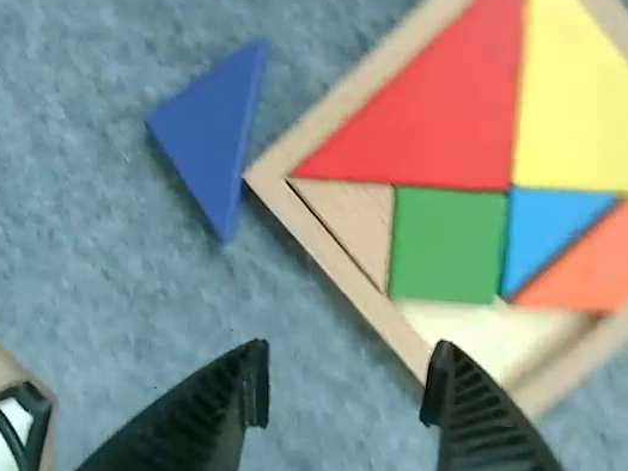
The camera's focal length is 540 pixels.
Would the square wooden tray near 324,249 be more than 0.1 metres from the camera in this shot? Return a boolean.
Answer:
true
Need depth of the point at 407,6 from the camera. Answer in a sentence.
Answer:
The point at 407,6 sits 0.176 metres from the camera.
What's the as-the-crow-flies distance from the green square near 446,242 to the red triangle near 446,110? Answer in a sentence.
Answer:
A straight line from the green square near 446,242 to the red triangle near 446,110 would be 0.041 metres long.
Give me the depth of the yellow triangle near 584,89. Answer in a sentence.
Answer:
The range from the camera to the yellow triangle near 584,89 is 0.168 metres.
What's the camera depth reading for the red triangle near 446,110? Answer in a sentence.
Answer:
From the look of it, the red triangle near 446,110 is 0.170 metres from the camera.
